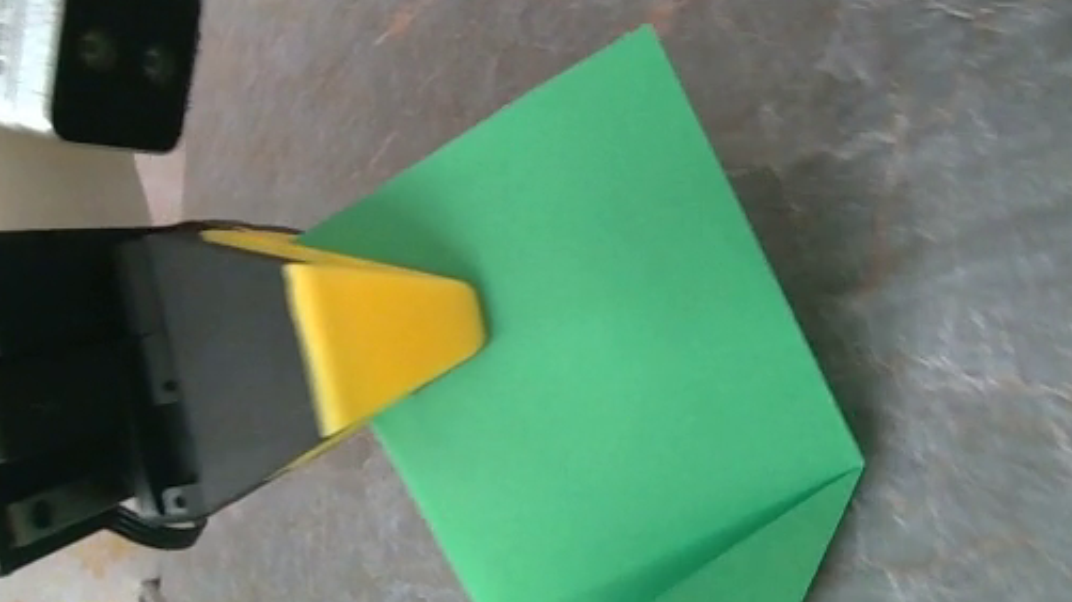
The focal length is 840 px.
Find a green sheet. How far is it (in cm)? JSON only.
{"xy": [633, 477], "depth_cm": 17.4}
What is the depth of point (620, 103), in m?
0.164
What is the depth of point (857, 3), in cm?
17.8
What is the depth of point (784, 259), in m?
0.192
